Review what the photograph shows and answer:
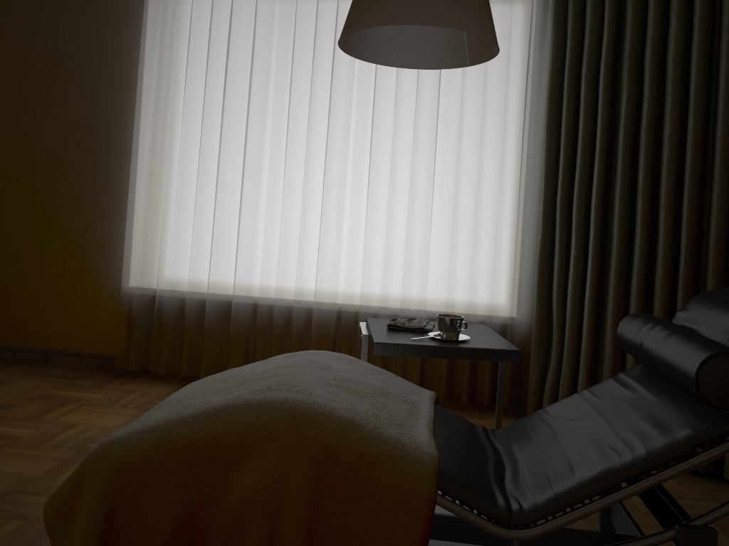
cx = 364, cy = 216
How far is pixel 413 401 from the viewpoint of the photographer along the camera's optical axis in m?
1.72

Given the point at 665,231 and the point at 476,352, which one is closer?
the point at 476,352

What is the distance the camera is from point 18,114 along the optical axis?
3511 mm

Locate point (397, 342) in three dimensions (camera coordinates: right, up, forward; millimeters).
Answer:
(111, -423, 2109)

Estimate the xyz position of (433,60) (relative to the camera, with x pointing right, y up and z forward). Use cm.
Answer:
(22, 49, 198)

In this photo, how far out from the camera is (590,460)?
142 centimetres

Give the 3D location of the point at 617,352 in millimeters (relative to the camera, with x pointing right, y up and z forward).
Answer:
(1075, -577, 2670)

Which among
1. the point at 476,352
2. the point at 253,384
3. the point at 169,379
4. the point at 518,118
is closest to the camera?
the point at 253,384

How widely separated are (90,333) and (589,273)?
8.60 feet

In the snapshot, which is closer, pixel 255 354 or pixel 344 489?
pixel 344 489

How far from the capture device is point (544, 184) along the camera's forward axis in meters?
3.01

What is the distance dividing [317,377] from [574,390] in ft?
5.49

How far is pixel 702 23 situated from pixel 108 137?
2.93m

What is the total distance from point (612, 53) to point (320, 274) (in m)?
1.72

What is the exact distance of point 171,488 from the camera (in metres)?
1.39

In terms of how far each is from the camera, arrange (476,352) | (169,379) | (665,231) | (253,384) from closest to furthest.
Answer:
(253,384), (476,352), (665,231), (169,379)

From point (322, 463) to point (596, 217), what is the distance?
187 centimetres

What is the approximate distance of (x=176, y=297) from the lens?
332cm

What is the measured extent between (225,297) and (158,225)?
0.53m

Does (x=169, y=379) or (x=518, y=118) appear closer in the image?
(x=518, y=118)

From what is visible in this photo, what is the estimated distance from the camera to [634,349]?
5.55ft

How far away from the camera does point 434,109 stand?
125 inches

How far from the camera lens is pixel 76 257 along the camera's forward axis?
347 centimetres
